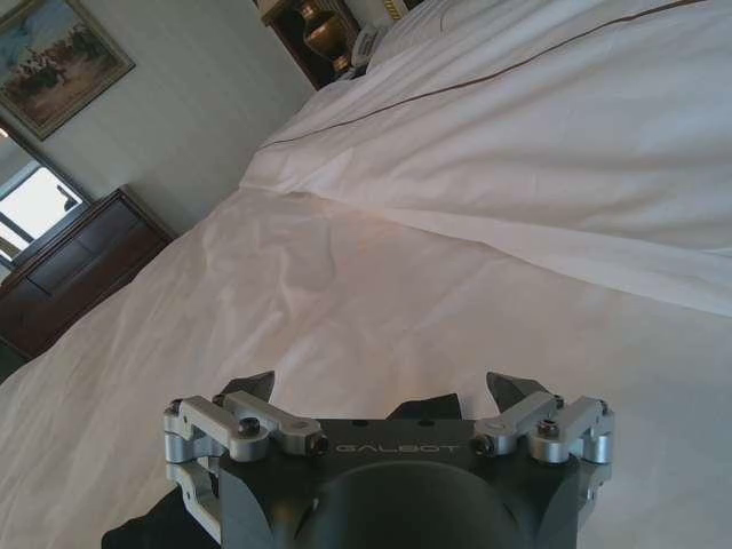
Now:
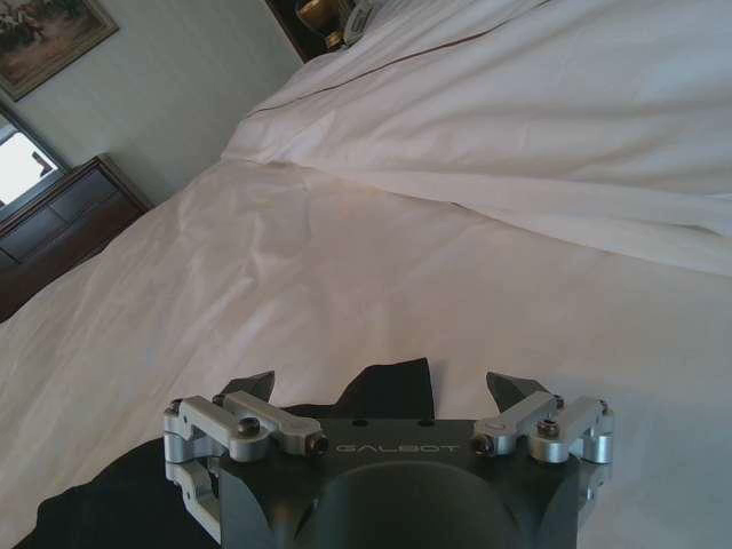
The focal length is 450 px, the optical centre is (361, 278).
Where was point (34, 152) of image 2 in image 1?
[59, 186]
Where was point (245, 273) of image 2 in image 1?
[275, 308]
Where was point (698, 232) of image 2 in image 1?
[698, 279]
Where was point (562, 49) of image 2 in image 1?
[565, 100]
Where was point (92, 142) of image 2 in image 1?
[113, 175]
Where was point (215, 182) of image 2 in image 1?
[237, 213]
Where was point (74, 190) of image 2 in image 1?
[99, 222]
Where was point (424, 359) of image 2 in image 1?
[455, 395]
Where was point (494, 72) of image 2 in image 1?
[503, 119]
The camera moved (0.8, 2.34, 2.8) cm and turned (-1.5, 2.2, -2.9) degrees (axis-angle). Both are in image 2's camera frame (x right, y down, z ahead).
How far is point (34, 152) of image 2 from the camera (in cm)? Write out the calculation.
Same point in image 1: (59, 186)
Lens distortion: small
Without the rotation = (59, 186) rotated by (1.5, -2.2, 2.9) degrees = (37, 155)
Disparity in x = 37 - 34 = 3 px, too small to triangulate
Estimated depth ≈ 285.5 cm
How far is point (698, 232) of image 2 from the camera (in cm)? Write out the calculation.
Same point in image 1: (698, 279)
Lens distortion: small
Without the rotation = (698, 279) rotated by (1.5, -2.2, 2.9) degrees = (672, 284)
Disparity in y = 284 - 232 = 52 px
Pixels from centre = 284 - 278 = 6 px
Depth = (focal length * move down - pixels from centre * move ahead) / disparity = (450 * 2.34 - 6 * 2.8) / 52 = (1053 - 16.8) / 52 = 1036.2 / 52 = 19.9 cm
